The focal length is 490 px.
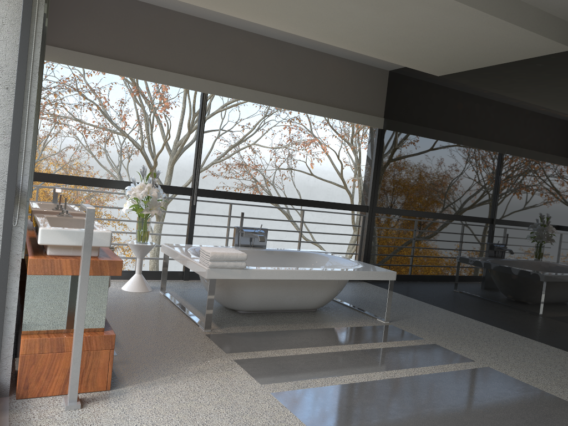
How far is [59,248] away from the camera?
2.54 metres

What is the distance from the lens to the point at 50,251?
252 centimetres

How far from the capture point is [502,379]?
3513 millimetres

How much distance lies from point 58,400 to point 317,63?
5.04m

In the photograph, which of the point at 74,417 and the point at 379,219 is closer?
the point at 74,417

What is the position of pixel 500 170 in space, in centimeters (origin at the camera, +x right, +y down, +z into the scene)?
(229, -40, 522)

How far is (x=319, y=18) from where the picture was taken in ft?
14.9

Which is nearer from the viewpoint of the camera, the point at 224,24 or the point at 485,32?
the point at 485,32

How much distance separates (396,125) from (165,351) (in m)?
4.60

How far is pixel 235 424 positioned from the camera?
7.97 feet

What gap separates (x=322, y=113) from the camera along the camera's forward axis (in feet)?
21.1

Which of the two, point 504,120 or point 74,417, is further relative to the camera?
point 504,120

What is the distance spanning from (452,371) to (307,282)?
58.9 inches

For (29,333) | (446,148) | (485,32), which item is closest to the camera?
(29,333)

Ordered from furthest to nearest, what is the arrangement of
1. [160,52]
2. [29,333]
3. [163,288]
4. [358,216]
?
[358,216]
[160,52]
[163,288]
[29,333]

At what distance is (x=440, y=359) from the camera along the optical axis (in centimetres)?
383

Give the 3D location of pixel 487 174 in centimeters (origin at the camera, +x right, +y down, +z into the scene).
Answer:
(221, -37, 535)

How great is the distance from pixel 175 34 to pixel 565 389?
491cm

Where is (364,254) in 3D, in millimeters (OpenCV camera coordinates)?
(1146, 657, 6985)

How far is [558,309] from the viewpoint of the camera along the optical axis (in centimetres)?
455

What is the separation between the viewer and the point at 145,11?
5.25 meters

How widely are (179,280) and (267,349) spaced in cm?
235

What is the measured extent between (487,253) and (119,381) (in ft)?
13.2
